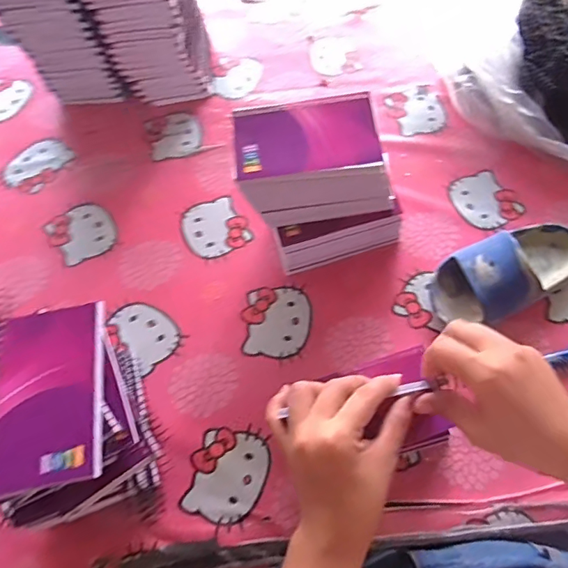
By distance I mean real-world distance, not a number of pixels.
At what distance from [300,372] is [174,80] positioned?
0.420 m

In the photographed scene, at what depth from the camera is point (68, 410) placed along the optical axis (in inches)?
15.20

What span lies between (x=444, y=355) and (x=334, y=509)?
0.123 m

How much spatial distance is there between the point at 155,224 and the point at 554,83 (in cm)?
49.1

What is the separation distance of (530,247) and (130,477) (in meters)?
0.450

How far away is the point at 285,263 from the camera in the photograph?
0.531m

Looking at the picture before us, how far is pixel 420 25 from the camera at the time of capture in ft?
2.095

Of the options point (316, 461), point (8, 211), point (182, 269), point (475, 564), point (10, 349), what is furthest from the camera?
point (8, 211)

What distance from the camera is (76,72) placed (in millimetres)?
648

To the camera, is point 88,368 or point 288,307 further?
point 288,307

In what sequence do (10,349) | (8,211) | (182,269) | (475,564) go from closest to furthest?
(475,564) → (10,349) → (182,269) → (8,211)

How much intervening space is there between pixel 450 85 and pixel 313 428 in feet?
1.536

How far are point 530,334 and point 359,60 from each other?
1.436 feet

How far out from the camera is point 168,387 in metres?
0.504

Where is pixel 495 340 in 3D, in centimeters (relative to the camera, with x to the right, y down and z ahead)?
(15.0, 3.9, 31.7)

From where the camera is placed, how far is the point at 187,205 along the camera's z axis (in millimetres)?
598

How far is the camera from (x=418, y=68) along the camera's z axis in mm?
620

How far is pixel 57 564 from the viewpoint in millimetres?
460

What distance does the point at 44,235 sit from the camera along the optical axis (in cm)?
61.4

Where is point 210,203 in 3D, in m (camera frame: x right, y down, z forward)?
(-0.082, -0.098, 0.594)

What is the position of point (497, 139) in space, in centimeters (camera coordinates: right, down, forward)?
(26.8, -18.2, 55.3)

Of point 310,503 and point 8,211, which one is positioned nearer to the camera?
point 310,503

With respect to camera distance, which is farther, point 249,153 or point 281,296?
point 281,296
